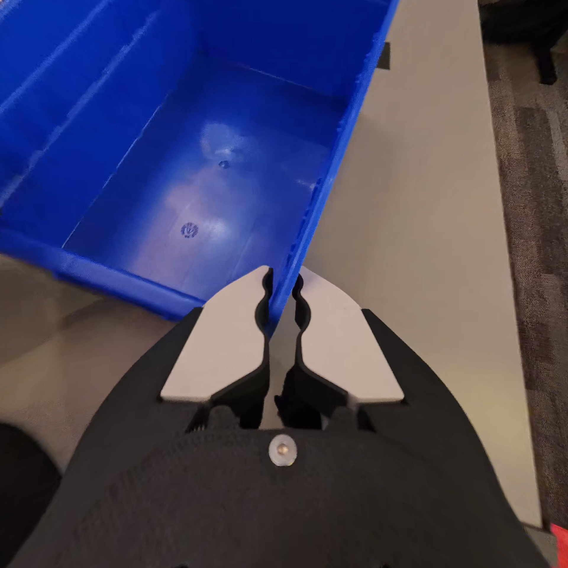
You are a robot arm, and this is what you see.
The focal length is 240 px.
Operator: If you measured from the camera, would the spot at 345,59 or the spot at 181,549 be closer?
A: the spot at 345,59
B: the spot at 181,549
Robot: B: the spot at 181,549
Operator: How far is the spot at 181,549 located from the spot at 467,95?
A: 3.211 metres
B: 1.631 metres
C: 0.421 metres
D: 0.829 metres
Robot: C: 0.421 metres
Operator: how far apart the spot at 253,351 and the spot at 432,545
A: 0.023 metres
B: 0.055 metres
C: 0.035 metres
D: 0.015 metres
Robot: B: 0.055 metres
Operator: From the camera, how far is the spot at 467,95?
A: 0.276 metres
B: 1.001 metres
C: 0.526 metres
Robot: A: 0.276 metres
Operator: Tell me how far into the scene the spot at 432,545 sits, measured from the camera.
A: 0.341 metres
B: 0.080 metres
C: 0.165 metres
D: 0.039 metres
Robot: D: 0.039 metres
